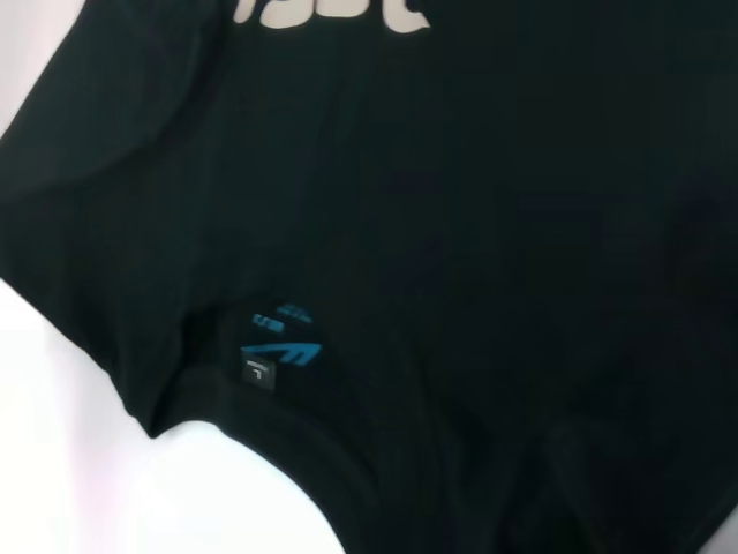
Now determine: the surface at column 159, row 472 or the shirt at column 519, row 230, which is farther from the camera? Format: JSON
Answer:
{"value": "surface at column 159, row 472"}
The surface at column 323, row 66 nearer to the lens than the surface at column 624, row 488? Format: JSON
Answer:
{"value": false}
How far back from the lens is the label at column 280, row 351 in inches? Format: JSON
Answer:
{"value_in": 11.9}
Could you estimate how far the surface at column 144, row 504 is from the camera in inches? Format: JSON
Answer:
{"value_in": 14.0}
How far from the camera would you say the surface at column 108, row 44 is in inches? Format: JSON
Answer:
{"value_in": 17.2}
